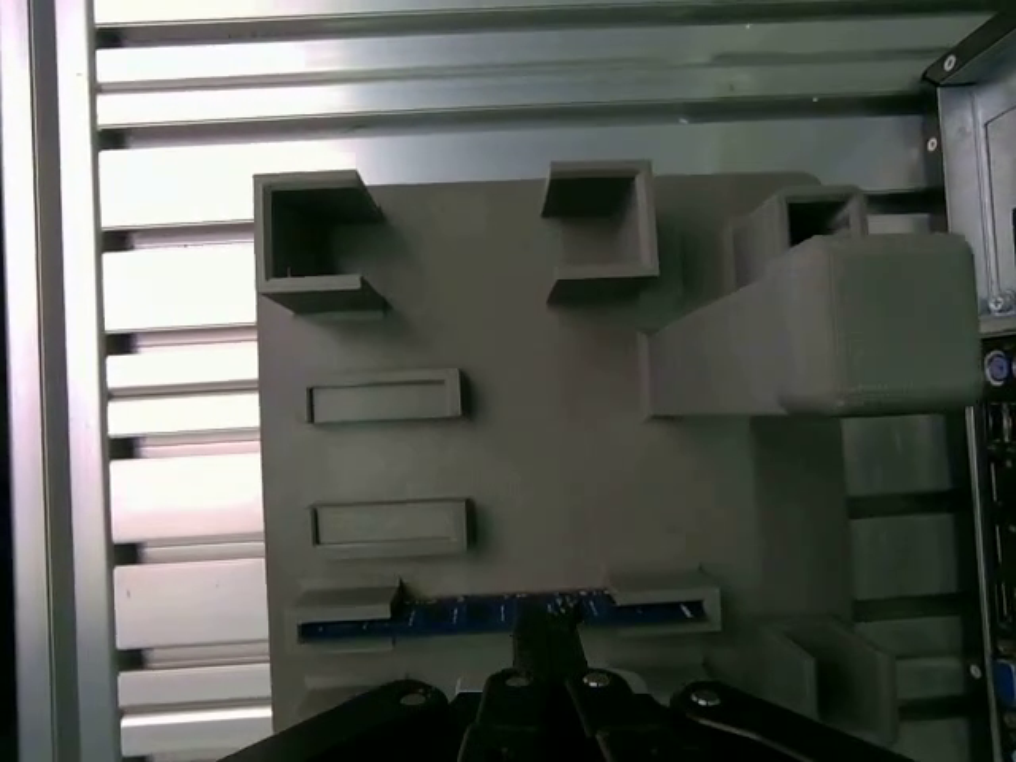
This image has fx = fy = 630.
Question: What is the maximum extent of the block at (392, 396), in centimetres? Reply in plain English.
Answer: Tip to tip, the block at (392, 396) measures about 5.4 centimetres.

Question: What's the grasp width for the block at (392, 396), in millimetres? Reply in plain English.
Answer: The span of the block at (392, 396) from edge to edge is 17 millimetres.

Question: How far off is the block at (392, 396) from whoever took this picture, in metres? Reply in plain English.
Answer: Relative to the camera, the block at (392, 396) sits at a depth of 0.222 metres.

